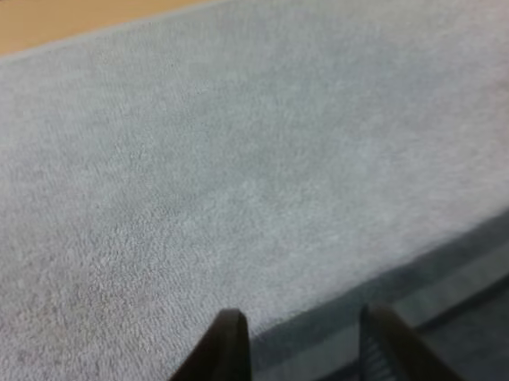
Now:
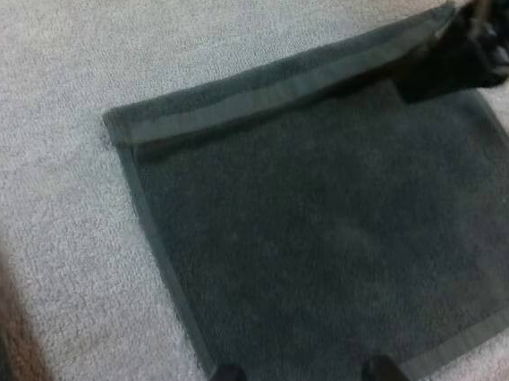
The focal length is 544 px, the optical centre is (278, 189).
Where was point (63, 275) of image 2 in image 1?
out of view
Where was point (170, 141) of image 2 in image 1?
out of view
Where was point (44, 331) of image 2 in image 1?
out of view
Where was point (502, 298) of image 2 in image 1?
out of view
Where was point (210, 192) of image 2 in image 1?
out of view
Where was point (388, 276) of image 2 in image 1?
out of view
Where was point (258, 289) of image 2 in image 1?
out of view
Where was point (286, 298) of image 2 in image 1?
out of view
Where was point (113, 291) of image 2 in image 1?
out of view
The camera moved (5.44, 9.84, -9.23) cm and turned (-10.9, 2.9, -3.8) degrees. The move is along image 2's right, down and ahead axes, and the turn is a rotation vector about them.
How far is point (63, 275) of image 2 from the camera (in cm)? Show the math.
Same point in image 1: out of view, so can't triangulate
Depth by eye ≈ 32.7 cm
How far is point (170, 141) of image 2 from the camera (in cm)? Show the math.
Same point in image 1: out of view, so can't triangulate
Depth by eye ≈ 36.5 cm
